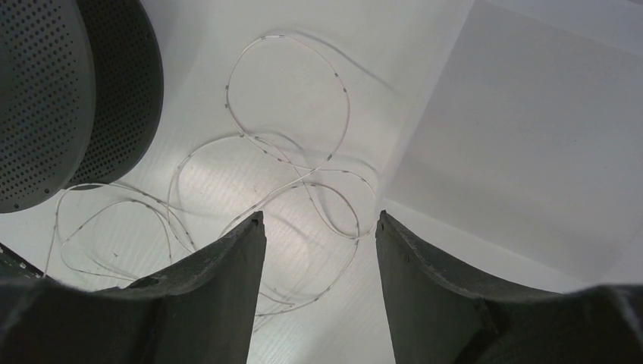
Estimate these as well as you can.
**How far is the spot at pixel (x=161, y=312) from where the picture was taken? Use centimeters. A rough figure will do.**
approx. 5 cm

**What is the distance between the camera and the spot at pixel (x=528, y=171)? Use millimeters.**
approx. 220 mm

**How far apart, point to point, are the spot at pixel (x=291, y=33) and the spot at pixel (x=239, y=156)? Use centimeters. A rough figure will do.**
approx. 10 cm

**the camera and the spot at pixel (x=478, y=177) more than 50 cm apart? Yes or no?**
no

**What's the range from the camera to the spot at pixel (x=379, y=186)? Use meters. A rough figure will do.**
approx. 0.24 m

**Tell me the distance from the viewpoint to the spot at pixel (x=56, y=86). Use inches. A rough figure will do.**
approx. 8 in

